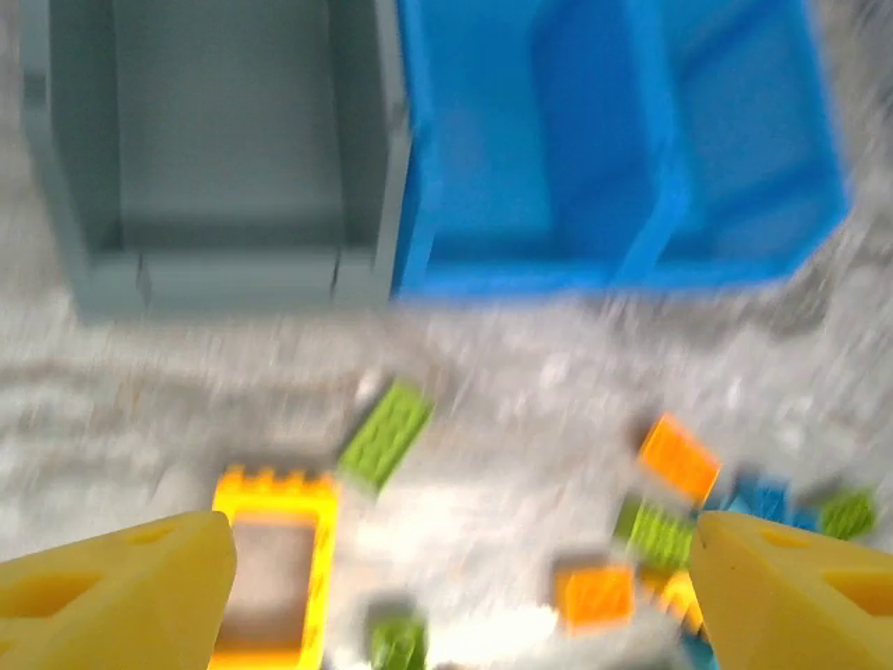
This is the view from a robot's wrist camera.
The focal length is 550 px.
Prompt: If a finger tracing straight across the picture must touch the orange brick at <671, 452> before the lime green brick at <383, 440>, does it start from the right or left?
a. right b. left
Response: a.

Prompt: If the left side of the image is trimmed away right up to the gripper, is the lime green brick at <383, 440> removed?
a. no b. yes
Response: b.

Prompt: In an image editor, if I drag the orange brick at <671, 452> horizontally until it overlaps the gripper, which direction, left or right, do I drag?
a. left b. right
Response: a.

